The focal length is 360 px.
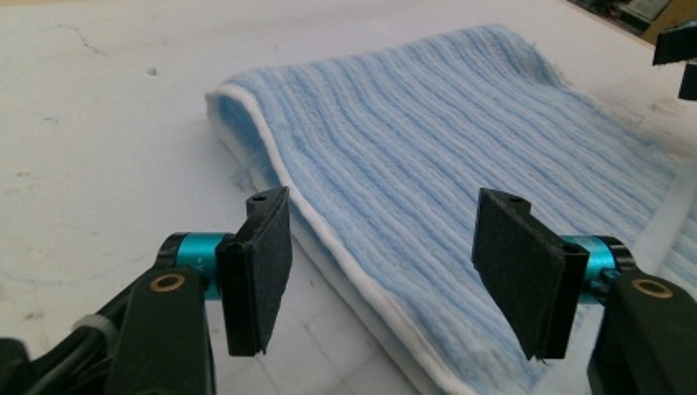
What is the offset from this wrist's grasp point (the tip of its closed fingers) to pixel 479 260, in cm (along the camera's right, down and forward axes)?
(2.8, 1.7, -0.7)

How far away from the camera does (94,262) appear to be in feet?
0.429

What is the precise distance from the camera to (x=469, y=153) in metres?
0.214

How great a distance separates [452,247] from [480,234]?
0.215ft

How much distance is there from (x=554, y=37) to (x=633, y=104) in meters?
0.119

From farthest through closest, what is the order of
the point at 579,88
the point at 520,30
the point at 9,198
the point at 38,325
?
the point at 520,30, the point at 579,88, the point at 9,198, the point at 38,325

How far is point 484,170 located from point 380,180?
2.61 inches

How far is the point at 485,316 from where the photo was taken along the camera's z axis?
148 mm

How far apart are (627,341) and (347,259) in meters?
0.102

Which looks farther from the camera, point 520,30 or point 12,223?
point 520,30

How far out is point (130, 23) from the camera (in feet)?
0.771

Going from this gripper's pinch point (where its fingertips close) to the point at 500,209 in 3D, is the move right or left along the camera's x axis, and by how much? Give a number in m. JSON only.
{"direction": "right", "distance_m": 0.029}

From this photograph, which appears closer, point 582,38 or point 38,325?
point 38,325

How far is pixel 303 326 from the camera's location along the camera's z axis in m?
0.131

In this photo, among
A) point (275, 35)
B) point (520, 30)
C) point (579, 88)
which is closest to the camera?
point (275, 35)

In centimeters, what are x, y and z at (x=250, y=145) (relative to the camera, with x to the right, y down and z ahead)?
(-4.8, -2.6, 17.6)

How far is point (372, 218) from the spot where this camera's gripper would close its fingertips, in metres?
0.060

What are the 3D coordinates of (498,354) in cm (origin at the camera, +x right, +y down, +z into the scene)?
(5.8, 6.1, 13.7)

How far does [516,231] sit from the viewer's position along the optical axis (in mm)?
83

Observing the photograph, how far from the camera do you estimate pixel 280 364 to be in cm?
12.2

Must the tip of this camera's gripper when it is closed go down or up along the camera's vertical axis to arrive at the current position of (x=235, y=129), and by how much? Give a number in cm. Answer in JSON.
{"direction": "up", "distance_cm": 3.6}

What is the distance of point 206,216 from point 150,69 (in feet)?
0.375

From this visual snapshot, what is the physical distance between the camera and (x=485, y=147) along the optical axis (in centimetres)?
22.3

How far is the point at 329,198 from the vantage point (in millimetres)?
173

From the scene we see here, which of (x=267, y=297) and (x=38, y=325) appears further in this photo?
(x=38, y=325)

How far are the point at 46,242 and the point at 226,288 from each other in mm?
107

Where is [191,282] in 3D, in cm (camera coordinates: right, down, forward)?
(-2.9, 1.6, 6.6)
